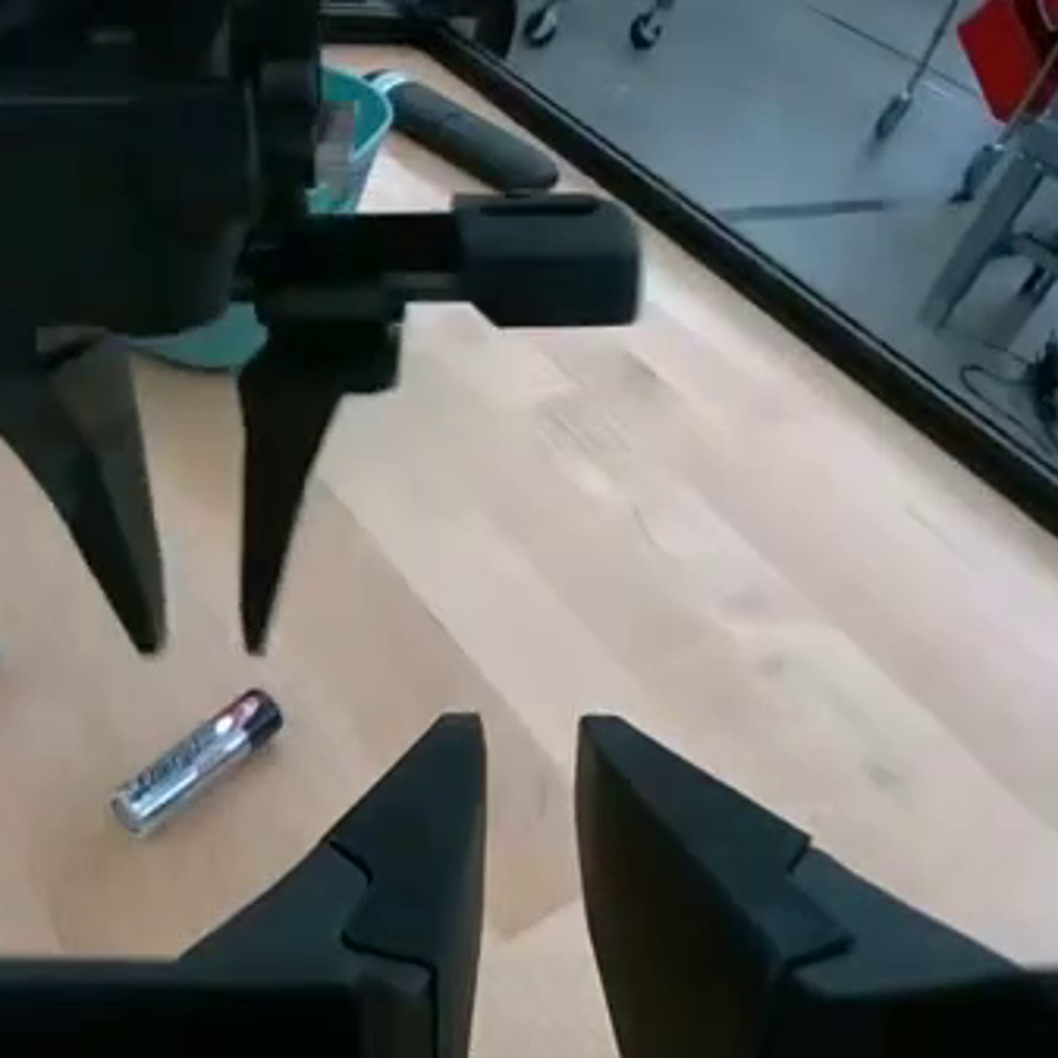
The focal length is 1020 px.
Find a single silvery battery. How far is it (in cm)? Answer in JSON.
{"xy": [199, 758], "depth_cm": 26.3}
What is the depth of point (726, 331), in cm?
52.4
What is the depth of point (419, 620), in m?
0.328
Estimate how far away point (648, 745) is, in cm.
9.7
